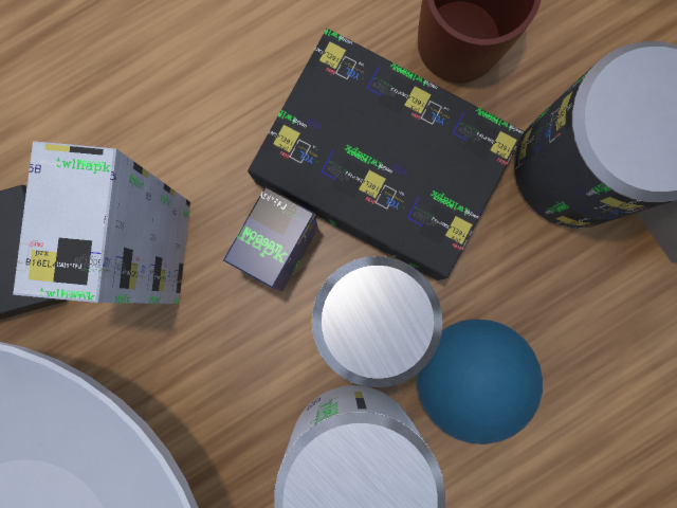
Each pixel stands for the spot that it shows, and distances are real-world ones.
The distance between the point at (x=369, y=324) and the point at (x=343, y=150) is 5.2 inches.
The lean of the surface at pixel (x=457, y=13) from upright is 90°.
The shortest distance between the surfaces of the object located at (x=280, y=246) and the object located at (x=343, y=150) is 0.2 inches.
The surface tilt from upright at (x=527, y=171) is 0°.
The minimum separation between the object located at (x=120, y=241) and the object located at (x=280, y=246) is 1.3 inches.
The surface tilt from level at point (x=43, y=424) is 40°.
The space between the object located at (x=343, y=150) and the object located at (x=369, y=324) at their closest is 0.5 inches.
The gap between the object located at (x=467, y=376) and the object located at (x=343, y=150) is 1.0 inches.
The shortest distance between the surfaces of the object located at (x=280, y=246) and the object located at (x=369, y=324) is 0.9 inches.
